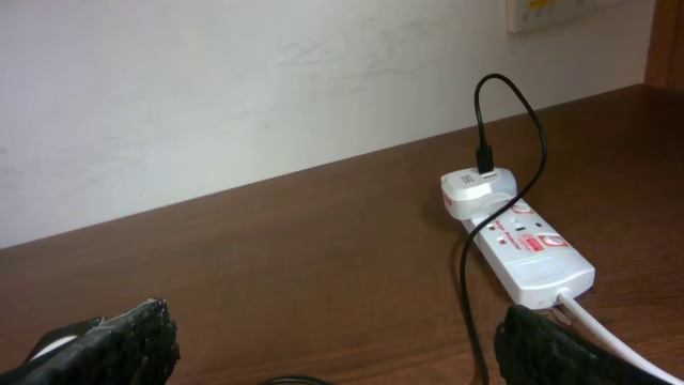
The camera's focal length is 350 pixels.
### Sorting detections by x ascending, would the power strip come after or before an object sitting exactly at the image centre?
after

### Plotting raw top-origin pixel (x, y) centers on a standard y-up chart, which point sits nearer the chart's top, the white adapter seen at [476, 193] or the power strip?
the power strip

### With scissors working up from the picture's bottom, which of the white adapter or the power strip do they reach first?
the power strip

